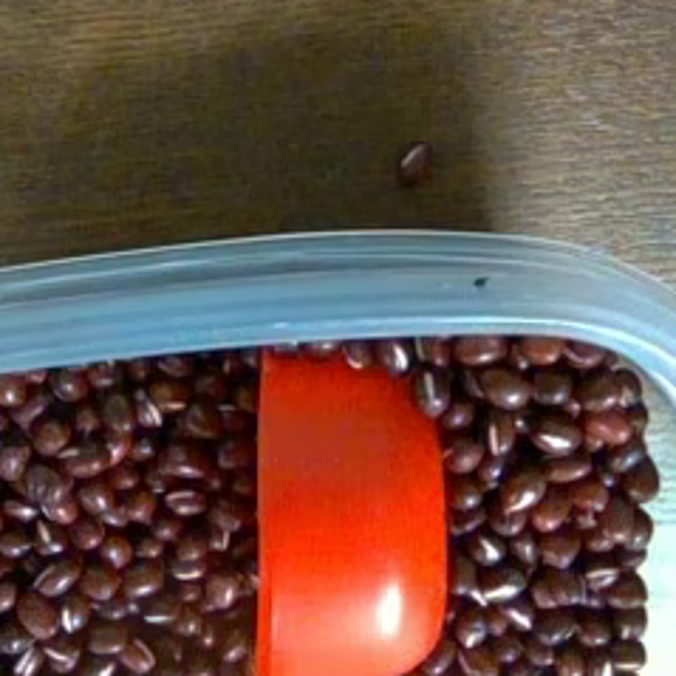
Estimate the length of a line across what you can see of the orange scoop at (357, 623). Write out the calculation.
Real size: about 2.9 cm
Endpoints: (257, 620), (438, 627)
Apparent size = sqrt((438 - 257)^2 + (627 - 620)^2) = 181 px
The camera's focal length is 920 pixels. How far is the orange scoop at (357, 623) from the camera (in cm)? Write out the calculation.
Distance from the camera = focal length * real size / apparent size = 920 * 2.9 / 181 = 14.7 cm
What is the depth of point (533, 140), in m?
0.179
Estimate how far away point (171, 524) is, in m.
0.157
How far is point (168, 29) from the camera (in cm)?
16.9
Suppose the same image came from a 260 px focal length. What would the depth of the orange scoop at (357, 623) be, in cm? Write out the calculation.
Distance from the camera = focal length * real size / apparent size = 260 * 2.9 / 181 = 4.2 cm
